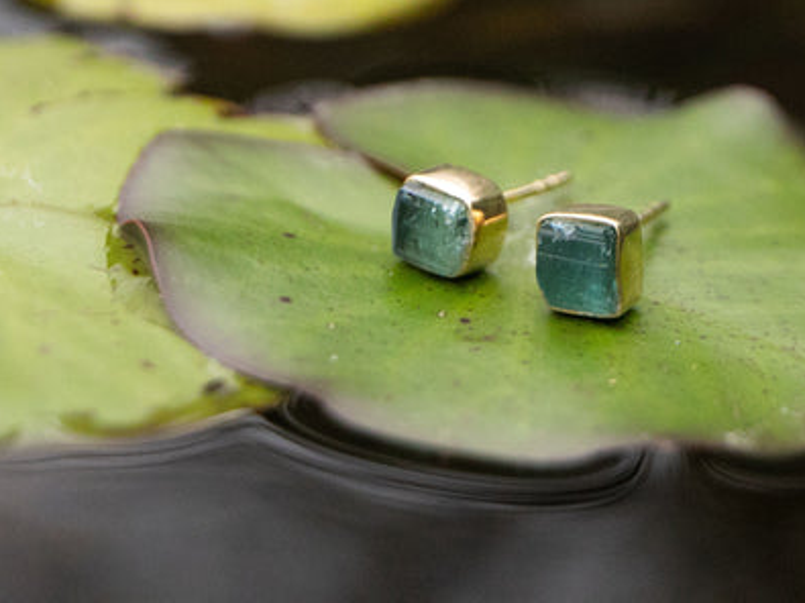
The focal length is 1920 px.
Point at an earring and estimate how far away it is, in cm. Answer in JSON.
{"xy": [455, 218], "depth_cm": 13.9}
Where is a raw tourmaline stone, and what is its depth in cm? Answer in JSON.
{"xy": [589, 261], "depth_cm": 13.7}
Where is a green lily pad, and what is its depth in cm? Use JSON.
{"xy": [492, 347], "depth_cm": 13.7}
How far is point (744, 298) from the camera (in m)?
0.147
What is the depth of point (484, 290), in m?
0.143
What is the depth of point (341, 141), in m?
0.159
